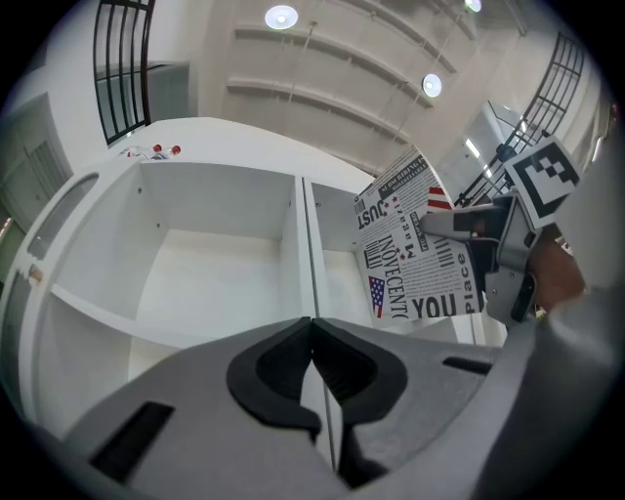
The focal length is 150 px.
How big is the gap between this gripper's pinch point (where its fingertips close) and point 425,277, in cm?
16.3

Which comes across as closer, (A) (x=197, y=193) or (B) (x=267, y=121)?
(A) (x=197, y=193)

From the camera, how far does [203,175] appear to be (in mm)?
270

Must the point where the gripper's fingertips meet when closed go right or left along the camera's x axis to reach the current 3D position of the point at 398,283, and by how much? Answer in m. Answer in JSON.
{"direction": "right", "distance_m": 0.131}

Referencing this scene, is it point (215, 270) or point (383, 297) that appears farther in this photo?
point (215, 270)

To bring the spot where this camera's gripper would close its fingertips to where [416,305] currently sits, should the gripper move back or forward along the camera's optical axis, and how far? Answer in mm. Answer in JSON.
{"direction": "forward", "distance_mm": 69}

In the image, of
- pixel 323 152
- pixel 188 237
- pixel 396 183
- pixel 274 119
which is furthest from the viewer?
pixel 274 119

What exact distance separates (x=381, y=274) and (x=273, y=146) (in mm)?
1227

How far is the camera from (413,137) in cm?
348.4

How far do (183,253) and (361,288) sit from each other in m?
0.582

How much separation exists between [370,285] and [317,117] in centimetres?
458.6

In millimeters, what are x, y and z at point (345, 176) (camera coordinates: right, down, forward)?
(261, -540, 1034)

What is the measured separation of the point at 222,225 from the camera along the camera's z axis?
0.399 metres

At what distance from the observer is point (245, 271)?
1.300 ft

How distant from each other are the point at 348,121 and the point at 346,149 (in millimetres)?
851

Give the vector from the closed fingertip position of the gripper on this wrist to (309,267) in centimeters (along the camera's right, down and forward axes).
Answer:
(-1.0, -2.9, 7.2)

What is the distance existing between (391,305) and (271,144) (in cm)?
135.1

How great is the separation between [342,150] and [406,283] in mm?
4949

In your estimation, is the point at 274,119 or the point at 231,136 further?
the point at 274,119

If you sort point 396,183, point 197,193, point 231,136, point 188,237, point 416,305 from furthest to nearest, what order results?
point 231,136 > point 188,237 > point 197,193 > point 396,183 > point 416,305

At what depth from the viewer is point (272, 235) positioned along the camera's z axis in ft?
1.507

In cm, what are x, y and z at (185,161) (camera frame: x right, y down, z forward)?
(-27.2, -18.7, 23.6)

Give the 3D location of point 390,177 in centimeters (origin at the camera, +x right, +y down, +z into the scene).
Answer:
(13.8, -12.2, 22.4)

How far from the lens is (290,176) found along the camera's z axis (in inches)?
12.03

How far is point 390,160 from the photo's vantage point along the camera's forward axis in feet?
14.049

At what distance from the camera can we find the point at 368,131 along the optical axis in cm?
354.9

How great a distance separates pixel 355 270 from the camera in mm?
521
